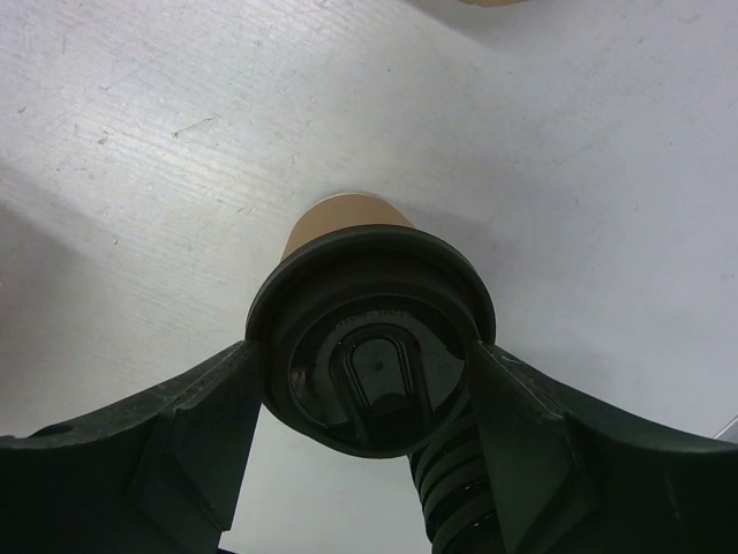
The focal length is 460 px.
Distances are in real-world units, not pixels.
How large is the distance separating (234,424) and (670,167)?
0.772 feet

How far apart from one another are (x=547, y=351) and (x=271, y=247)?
0.17 m

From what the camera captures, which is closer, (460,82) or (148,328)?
(460,82)

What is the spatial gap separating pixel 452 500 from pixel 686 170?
0.20m

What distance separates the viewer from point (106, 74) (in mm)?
202

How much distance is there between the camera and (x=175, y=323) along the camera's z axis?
0.847 ft

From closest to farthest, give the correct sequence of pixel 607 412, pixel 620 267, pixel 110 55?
pixel 607 412 → pixel 110 55 → pixel 620 267

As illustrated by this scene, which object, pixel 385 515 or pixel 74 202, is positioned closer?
pixel 74 202

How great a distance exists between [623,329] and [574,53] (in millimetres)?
158

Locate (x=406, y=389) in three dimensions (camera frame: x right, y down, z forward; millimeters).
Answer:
(14, 39, 155)

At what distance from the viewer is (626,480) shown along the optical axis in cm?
6.0

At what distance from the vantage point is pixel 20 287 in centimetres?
24.6

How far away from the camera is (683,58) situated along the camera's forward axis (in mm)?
205

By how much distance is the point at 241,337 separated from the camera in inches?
10.35

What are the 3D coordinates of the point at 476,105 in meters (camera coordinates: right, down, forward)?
(0.052, -0.079, 0.212)

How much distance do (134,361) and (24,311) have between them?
2.54 inches

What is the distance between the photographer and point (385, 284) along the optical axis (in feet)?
0.44

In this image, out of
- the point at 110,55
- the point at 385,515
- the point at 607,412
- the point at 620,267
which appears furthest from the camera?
the point at 385,515

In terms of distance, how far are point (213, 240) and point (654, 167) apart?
22.8cm

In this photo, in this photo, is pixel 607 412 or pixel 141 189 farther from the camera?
pixel 141 189

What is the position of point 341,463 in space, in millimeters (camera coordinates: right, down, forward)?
(-17, 127, 307)

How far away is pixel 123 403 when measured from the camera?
0.09 metres

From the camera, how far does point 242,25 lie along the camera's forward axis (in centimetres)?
19.6
